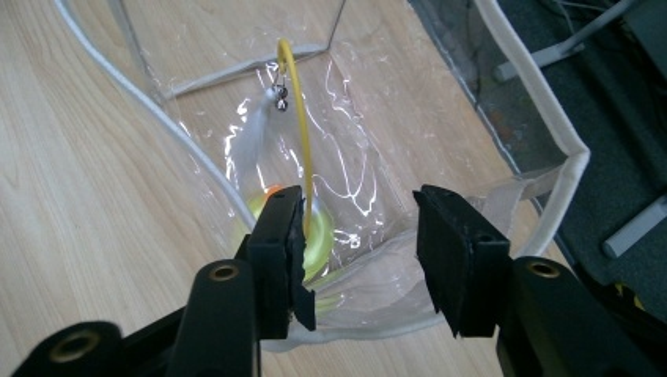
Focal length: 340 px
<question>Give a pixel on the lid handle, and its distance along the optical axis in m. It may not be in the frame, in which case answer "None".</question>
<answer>None</answer>
<question>camera to the spot at (362, 18) distance pls
Give it in m. Digits only.</question>
<answer>0.427</answer>
<question>Is there a white feather in this image? Answer yes or no.</question>
<answer>yes</answer>
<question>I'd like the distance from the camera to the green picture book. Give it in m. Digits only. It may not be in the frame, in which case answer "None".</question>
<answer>None</answer>
